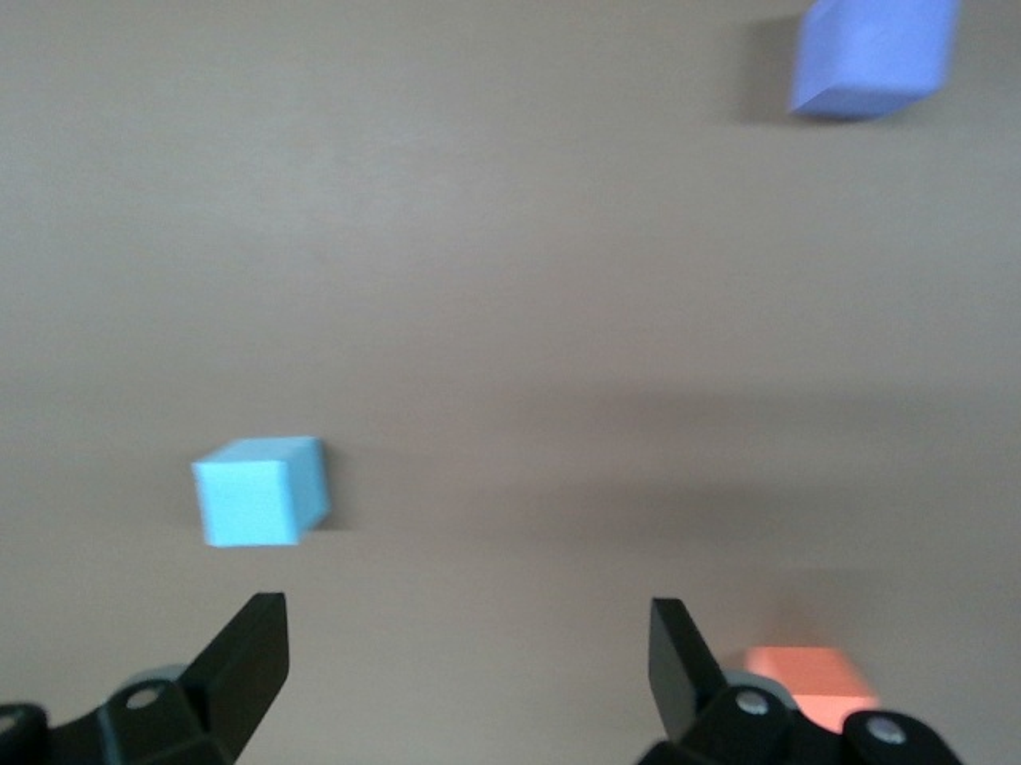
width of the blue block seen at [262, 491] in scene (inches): 3.5
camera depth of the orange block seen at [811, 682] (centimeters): 43.4
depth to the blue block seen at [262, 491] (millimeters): 401
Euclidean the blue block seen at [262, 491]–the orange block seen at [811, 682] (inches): 15.8
